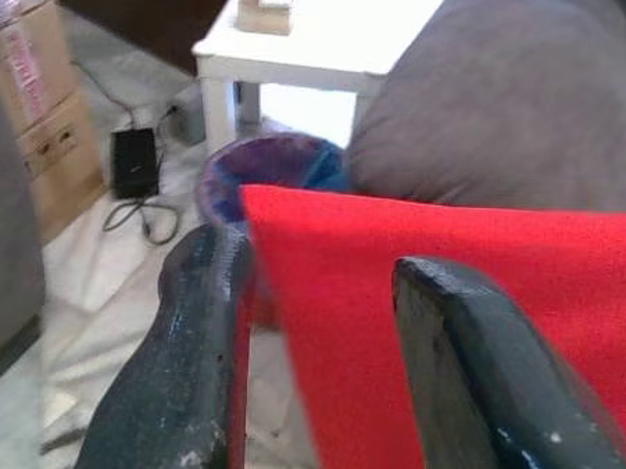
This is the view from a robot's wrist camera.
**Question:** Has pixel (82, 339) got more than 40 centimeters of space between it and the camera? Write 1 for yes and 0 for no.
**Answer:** 1

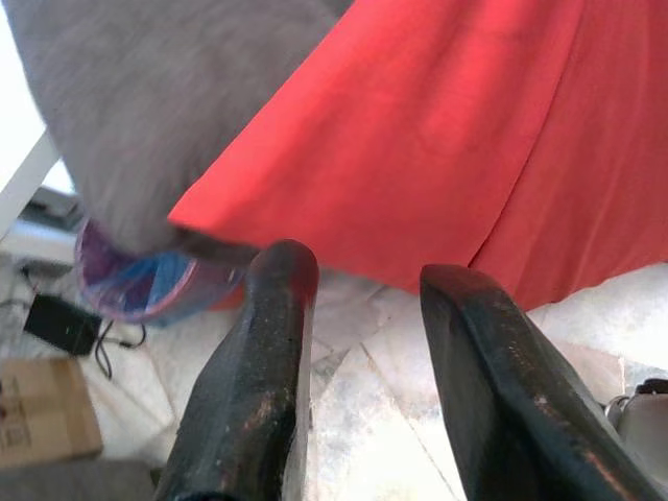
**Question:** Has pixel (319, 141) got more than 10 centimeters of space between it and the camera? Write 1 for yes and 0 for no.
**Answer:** 1

